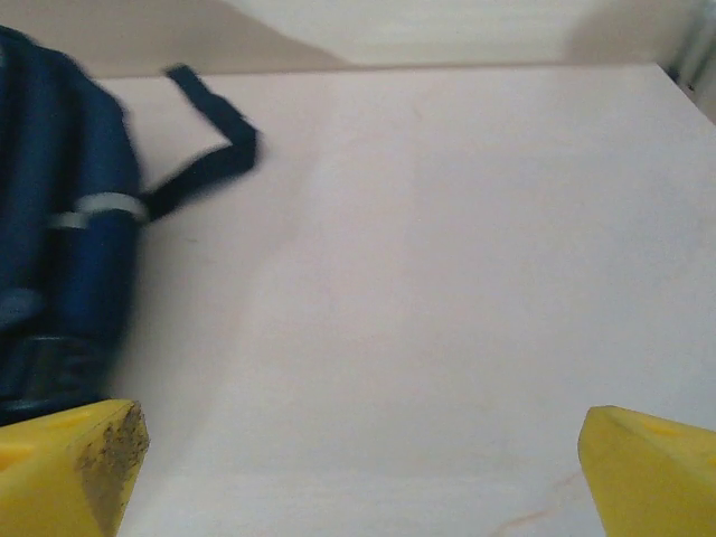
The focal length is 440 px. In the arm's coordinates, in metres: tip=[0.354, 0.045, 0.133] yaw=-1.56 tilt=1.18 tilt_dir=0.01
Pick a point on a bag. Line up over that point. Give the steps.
Bag: at (75, 207)
Spot straight below the gripper: (365, 534)
Gap right in the image: about -0.149 m
Gap up in the image: about 0.136 m
Image right, in the arm's axes = (cos(yaw), sin(yaw)) = (cos(-1.56), sin(-1.56)) = (0.011, -1.000)
Image up, in the arm's axes = (-sin(yaw), cos(yaw)) = (1.000, 0.011)
Move = gap right * image right + gap up * image up = -0.149 * (0.011, -1.000) + 0.136 * (1.000, 0.011) = (0.134, 0.150) m
Goal = tip + move = (0.354, 0.045) + (0.134, 0.150) = (0.488, 0.195) m
Length of the move = sqrt(0.134^2 + 0.150^2) = 0.201 m
Lined up already (within 0.02 m)? 0.201 >= 0.02, so no
